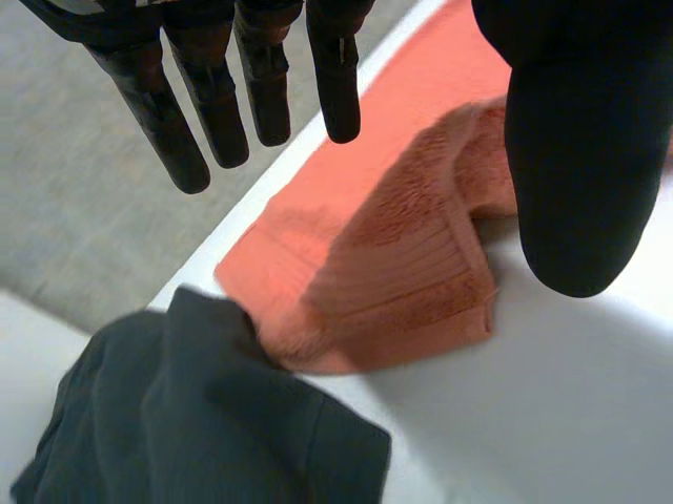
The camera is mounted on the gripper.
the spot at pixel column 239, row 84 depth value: 62.6 cm
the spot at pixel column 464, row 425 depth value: 15.8 cm
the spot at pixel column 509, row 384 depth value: 15.8 cm
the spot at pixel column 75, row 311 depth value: 64.2 cm
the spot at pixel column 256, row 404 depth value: 15.7 cm
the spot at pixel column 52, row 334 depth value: 59.0 cm
